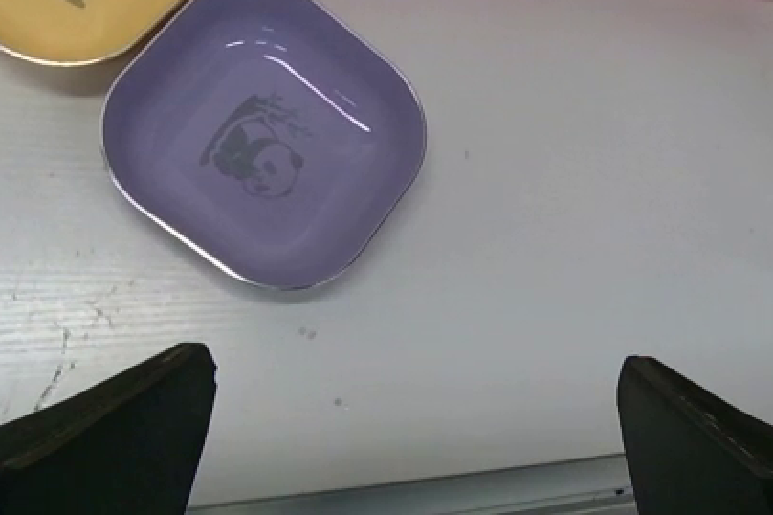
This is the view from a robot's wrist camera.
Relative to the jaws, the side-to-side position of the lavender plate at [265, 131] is 9.2 cm to the left.
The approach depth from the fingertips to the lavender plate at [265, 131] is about 23.8 cm.
